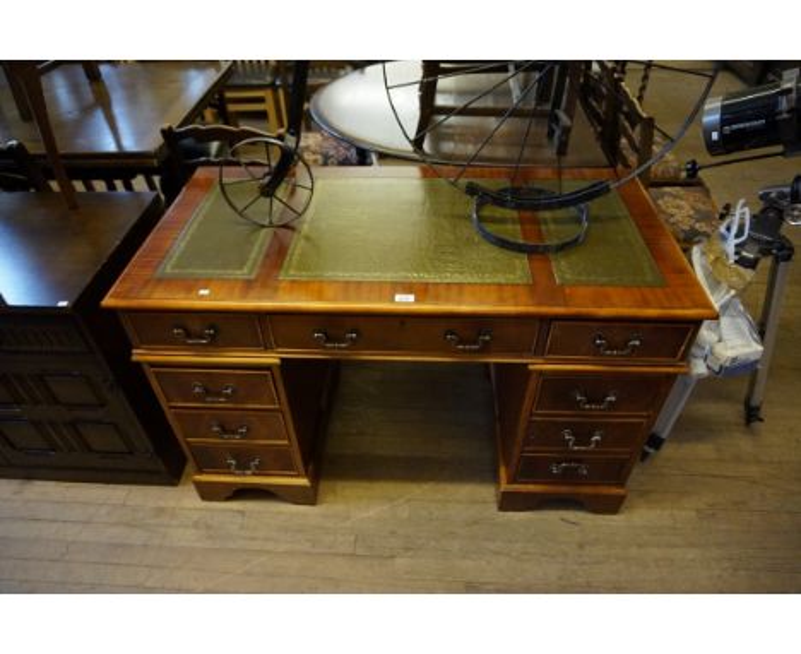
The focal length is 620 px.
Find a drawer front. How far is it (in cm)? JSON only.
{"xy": [404, 336], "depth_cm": 132.8}
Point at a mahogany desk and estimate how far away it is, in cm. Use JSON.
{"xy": [310, 326], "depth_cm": 131.4}
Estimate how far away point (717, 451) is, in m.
1.894
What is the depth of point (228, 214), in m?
1.491
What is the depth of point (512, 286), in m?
1.283
